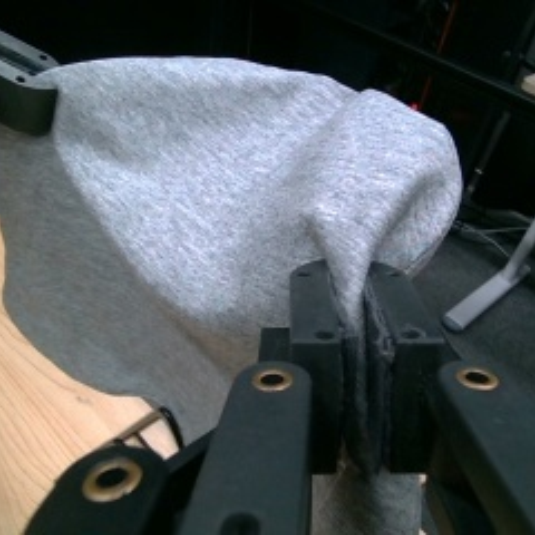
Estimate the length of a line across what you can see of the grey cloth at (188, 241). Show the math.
Real size ≈ 15.4 cm
Endpoints: (107, 391), (281, 70)
Size in pixels = √((281 - 107)² + (391 - 70)²) = 365 px
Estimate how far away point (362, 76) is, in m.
1.65
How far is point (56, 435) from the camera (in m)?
0.38
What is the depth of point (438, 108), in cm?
191.3
